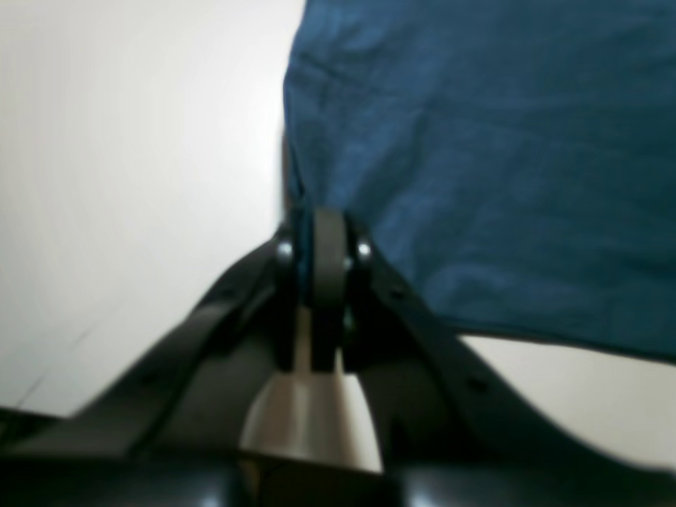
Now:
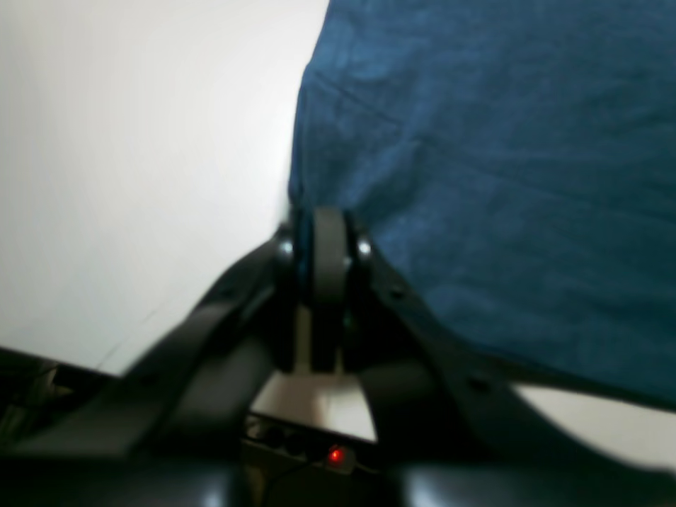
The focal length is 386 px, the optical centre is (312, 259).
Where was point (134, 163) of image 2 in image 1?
[57, 157]
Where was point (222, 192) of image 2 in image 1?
[162, 186]
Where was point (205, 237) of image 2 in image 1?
[144, 241]
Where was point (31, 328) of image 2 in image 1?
out of view
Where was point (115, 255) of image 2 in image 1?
[37, 268]
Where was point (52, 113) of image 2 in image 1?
out of view
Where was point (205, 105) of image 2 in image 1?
[139, 85]
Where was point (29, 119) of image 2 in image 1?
out of view
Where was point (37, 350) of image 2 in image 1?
out of view
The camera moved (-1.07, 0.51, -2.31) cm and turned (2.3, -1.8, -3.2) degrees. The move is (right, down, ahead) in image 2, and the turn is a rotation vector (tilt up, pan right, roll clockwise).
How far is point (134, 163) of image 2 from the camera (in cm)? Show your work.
In image 1: (57, 157)
Lens distortion: small
Corrected for the turn = (57, 157) rotated by (-2.3, 1.8, 3.2) degrees = (82, 162)
Shift in x = 82 - 134 = -52 px
Pixels from centre = 82 - 312 = -230 px
Depth = (focal length * move right - pixels from centre * move ahead) / shift = (386 * (-1.07) - (-230) * (-2.31)) / (-52) = (-413.02 - 531.3) / (-52) = -944.32 / (-52) = 18.2 cm
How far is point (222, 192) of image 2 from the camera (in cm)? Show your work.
In image 1: (162, 186)
Lens distortion: small
Corrected for the turn = (162, 186) rotated by (-2.3, 1.8, 3.2) degrees = (181, 195)
Shift in x = 181 - 222 = -41 px
Pixels from centre = 181 - 312 = -131 px
Depth = (focal length * move right - pixels from centre * move ahead) / shift = (386 * (-1.07) - (-131) * (-2.31)) / (-41) = (-413.02 - 302.61) / (-41) = -715.63 / (-41) = 17.5 cm
